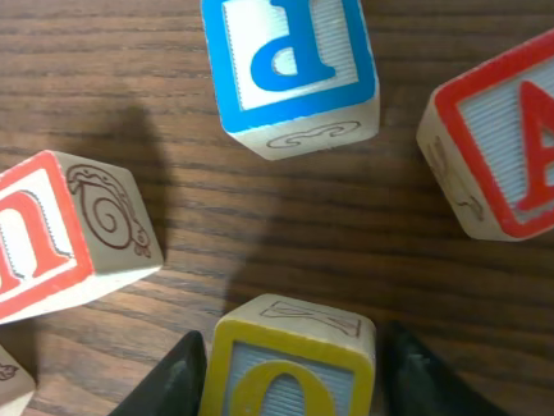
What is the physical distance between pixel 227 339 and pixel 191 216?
0.146 feet

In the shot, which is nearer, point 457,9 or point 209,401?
point 209,401

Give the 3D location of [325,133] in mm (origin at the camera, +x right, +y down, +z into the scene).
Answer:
(10, -16, 89)

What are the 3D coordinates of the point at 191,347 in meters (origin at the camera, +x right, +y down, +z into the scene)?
(-0.017, 0.028, 0.084)

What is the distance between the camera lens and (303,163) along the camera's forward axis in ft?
0.349

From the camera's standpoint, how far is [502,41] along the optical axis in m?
0.097

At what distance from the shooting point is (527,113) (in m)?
0.067

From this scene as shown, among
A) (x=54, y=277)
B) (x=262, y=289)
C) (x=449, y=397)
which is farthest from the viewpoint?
(x=262, y=289)

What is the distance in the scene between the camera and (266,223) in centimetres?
10.8

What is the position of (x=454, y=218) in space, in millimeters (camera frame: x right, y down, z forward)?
(42, 2, 97)

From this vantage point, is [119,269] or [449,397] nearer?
[449,397]

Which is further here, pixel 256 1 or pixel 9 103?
pixel 9 103

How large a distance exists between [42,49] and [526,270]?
0.484 feet

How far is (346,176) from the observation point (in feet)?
0.340

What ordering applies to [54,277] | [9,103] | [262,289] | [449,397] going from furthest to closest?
[9,103] → [262,289] → [54,277] → [449,397]

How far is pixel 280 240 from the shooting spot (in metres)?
0.107

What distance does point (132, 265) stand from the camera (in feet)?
0.319

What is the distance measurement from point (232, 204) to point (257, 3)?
50 mm

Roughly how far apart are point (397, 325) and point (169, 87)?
86mm

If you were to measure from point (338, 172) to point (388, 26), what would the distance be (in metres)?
0.039

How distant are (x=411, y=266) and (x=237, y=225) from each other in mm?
45

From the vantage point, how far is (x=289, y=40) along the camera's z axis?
0.078 m

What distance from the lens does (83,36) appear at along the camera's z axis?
125mm
